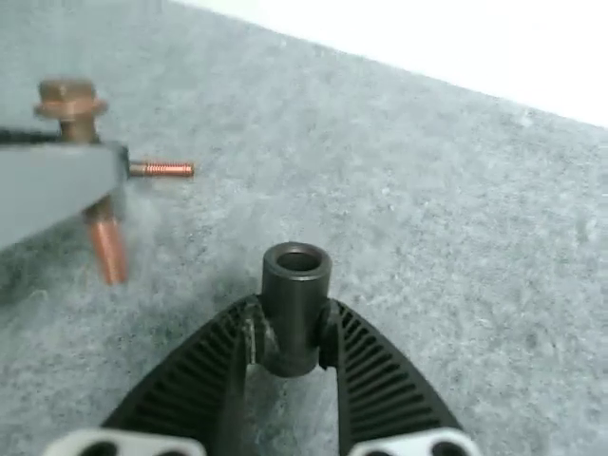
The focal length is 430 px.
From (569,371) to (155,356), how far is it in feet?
0.602

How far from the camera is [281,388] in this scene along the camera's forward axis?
0.176 meters

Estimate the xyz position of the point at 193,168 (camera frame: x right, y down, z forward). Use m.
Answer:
(-0.075, -0.037, 0.266)

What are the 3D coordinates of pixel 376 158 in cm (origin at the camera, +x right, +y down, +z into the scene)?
(4.3, -4.9, 30.0)

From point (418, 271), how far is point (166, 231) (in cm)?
13.7

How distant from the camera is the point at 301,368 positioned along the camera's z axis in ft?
0.404

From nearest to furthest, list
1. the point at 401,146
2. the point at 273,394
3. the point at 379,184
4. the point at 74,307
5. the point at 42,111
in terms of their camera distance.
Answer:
the point at 42,111, the point at 273,394, the point at 74,307, the point at 379,184, the point at 401,146

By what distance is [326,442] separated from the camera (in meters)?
0.163

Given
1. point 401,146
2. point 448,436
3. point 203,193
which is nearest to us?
point 448,436

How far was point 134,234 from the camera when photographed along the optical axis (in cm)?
22.8

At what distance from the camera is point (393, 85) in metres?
0.381

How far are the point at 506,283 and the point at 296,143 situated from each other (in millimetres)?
163

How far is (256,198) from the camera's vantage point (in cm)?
25.7

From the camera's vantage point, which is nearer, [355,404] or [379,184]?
[355,404]

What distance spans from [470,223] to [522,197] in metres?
0.051

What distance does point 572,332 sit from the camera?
0.210 meters

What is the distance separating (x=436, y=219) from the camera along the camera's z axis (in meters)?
0.260

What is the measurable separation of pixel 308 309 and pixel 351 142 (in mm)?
216

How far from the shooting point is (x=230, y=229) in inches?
9.32

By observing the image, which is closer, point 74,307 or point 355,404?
point 355,404

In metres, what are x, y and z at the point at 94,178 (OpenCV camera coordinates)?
(-0.063, -0.014, 0.122)

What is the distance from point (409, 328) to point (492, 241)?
86 millimetres

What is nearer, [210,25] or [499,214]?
[499,214]
